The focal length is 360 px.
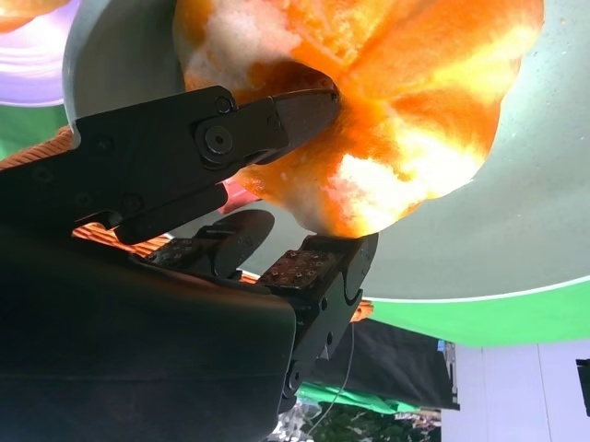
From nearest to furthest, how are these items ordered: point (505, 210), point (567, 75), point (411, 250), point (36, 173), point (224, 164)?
point (36, 173) → point (224, 164) → point (567, 75) → point (505, 210) → point (411, 250)

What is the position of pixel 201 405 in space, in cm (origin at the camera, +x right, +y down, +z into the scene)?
(-1.7, 3.3, 6.3)

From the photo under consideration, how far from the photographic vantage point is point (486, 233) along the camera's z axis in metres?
0.20

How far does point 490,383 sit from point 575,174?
2.37 metres

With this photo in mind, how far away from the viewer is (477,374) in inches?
85.42

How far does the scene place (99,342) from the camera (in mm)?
50

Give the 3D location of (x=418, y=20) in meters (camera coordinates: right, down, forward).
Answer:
(0.029, -0.048, 0.085)

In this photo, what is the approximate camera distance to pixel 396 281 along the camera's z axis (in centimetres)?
21.9

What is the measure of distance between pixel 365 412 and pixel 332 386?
3201 millimetres

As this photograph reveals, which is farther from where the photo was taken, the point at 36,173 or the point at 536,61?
the point at 536,61

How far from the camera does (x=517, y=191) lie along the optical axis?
0.18m

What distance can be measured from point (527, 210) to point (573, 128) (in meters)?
0.04

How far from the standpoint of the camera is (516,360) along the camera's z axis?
195.9cm

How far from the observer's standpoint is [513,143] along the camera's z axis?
175 millimetres

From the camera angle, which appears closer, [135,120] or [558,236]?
[135,120]

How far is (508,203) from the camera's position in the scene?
188mm

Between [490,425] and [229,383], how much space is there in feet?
8.22
